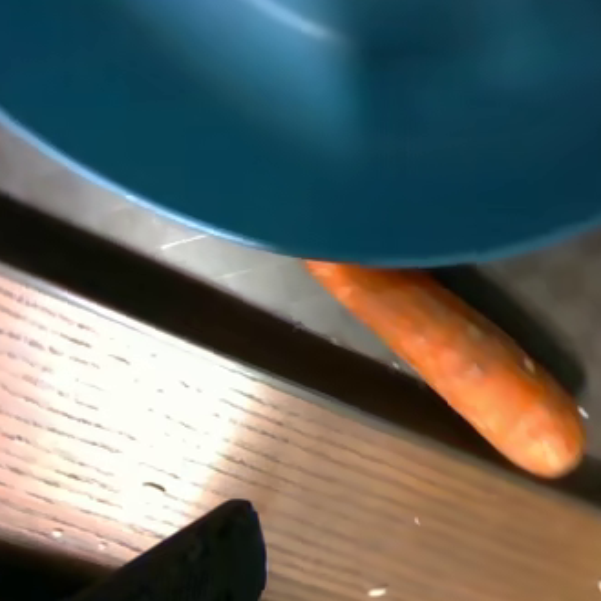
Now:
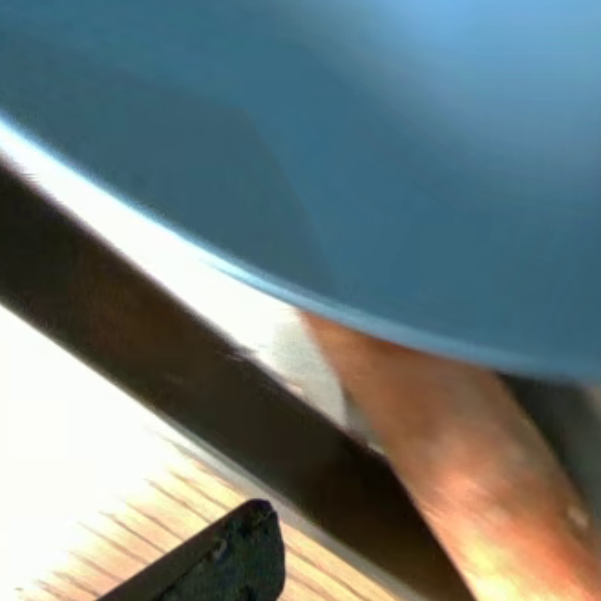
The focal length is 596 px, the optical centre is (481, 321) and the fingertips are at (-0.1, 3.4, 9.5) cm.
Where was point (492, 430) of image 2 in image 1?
[455, 319]
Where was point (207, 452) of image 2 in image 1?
[290, 381]
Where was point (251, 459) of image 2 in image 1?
[317, 382]
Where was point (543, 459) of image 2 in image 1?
[496, 334]
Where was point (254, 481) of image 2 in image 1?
[325, 397]
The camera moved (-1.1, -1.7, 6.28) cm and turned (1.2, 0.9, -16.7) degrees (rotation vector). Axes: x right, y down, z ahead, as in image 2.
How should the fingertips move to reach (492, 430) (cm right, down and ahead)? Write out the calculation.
Match in image 1: (455, 319)
Lens distortion: small
With the camera's turn undone = (455, 319) rotated by (-1.2, -0.9, 16.7) degrees = (446, 323)
Shift in y = 323 - 430 = -107 px
Pixels from centre = 323 - 321 = 2 px
Depth = (focal length × move down - pixels from centre × move ahead) / shift = (596 × (-1.7) - 2 × 6.28) / (-107) = (-1013.2 - 12.56) / (-107) = -1025.76 / (-107) = 9.6 cm
Right of the camera = (x - centre x) × depth / focal length = (492 - 481) × 9.6 / 596 = 0.2 cm
Down from the camera = (y - centre y) × depth / focal length = (430 - 321) × 9.6 / 596 = 1.8 cm
From the fingertips = (right, down, depth) - fingertips = (0.2, 1.8, 9.6) - (-0.1, 3.4, 9.5) = (0.3, -1.6, 0.1) cm
Between the fingers? maybe
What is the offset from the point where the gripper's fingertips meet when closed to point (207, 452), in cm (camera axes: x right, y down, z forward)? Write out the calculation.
Match in image 1: (290, 381)
Lens distortion: small
With the camera's turn undone = (290, 381) rotated by (-1.2, -0.9, 16.7) degrees = (268, 335)
Shift in y = 335 - 452 = -117 px
Pixels from centre = 335 - 321 = 14 px
Depth = (focal length × move down - pixels from centre × move ahead) / shift = (596 × (-1.7) - 14 × 6.28) / (-117) = (-1013.2 - 87.92) / (-117) = -1101.12 / (-117) = 9.4 cm
Right of the camera = (x - centre x) × depth / focal length = (207 - 481) × 9.4 / 596 = -4.3 cm
Down from the camera = (y - centre y) × depth / focal length = (452 - 321) × 9.4 / 596 = 2.1 cm
From the fingertips = (right, down, depth) - fingertips = (-4.3, 2.1, 9.4) - (-0.1, 3.4, 9.5) = (-4.2, -1.3, -0.1) cm
Between the fingers? maybe
